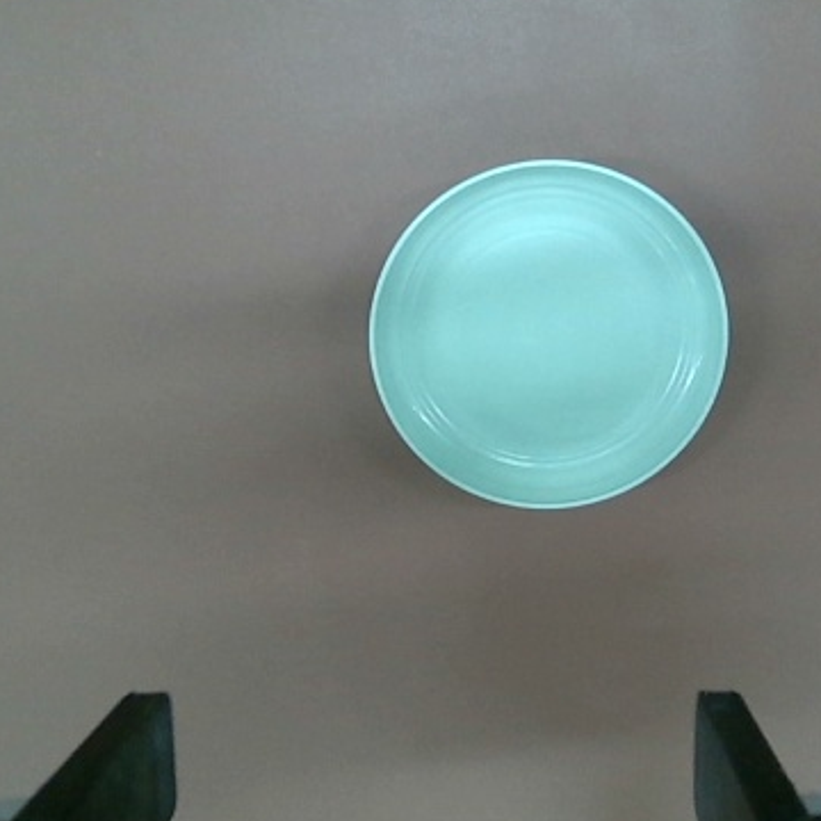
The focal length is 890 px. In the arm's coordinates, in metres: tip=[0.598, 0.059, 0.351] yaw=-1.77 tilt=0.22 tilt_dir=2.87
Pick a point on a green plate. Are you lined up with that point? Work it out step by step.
Green plate: pixel (548, 320)
Going straight down, the gripper lands at: (483, 296)
Offset right in the picture ≈ 0.037 m
Offset up in the picture ≈ -0.015 m
Picture right, in the arm's axes = (cos(yaw), sin(yaw)) = (cos(-1.77), sin(-1.77)) = (-0.198, -0.980)
Picture up, in the arm's axes = (-sin(yaw), cos(yaw)) = (0.980, -0.198)
Move = offset right × picture right + offset up × picture up = 0.037 × (-0.198, -0.980) + (-0.015) × (0.980, -0.198) = (-0.022, -0.033) m
Goal = tip + move = (0.598, 0.059) + (-0.022, -0.033) = (0.576, 0.026) m
Distance to move = √((-0.022)² + (-0.033)²) = 0.040 m
Lined up (within 0.02 m)? 0.040 ≥ 0.02, so no
